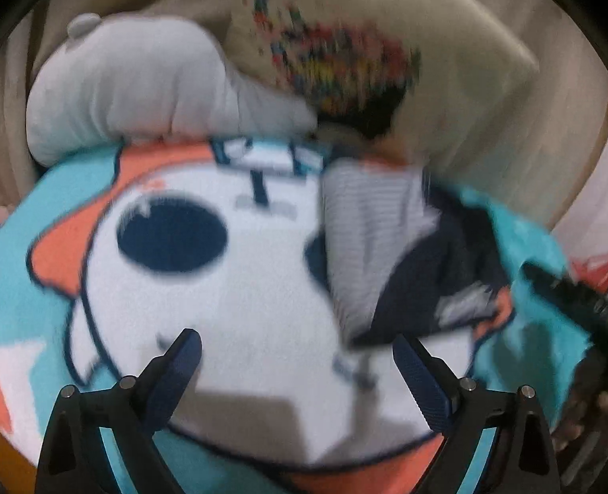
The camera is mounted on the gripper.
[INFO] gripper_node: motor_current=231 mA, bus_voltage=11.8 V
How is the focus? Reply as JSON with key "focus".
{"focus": "soft and blurry"}
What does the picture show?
A black gripper is above a cartoon-print cover with a folded grey and dark cloth on it and pillows behind.
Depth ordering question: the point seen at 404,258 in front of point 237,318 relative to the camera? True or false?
False
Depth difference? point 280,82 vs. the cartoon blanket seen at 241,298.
8.5 centimeters more distance.
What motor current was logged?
231 mA
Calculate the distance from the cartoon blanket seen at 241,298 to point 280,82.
That's roughly 24.0 centimeters.
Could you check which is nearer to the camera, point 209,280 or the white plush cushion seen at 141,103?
Point 209,280 is nearer the lens.
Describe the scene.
A folded grey and dark piece of fabric lies on a bright blue, white and orange cartoon-print cover. Behind it are a pale plush cushion and a cream pillow with a colourful pattern, against a beige backdrop. Two black gripper fingers reach in from the bottom edge, and part of another dark mechanical device shows at the right.
